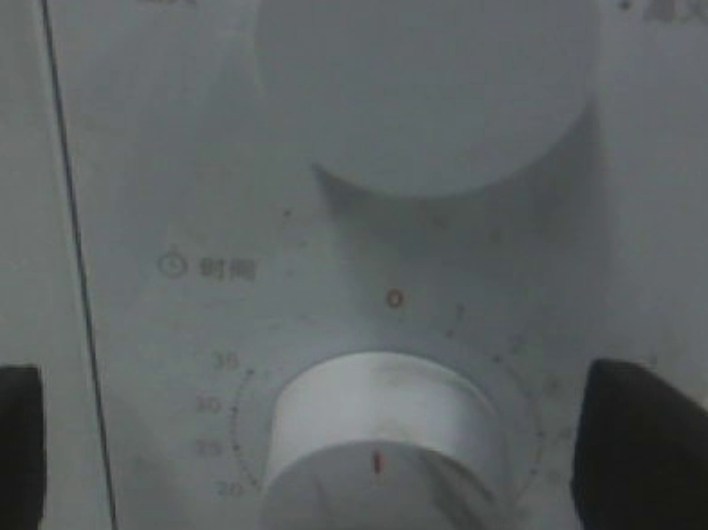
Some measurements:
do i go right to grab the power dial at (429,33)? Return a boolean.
True

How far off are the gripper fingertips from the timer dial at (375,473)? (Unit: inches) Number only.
0.5

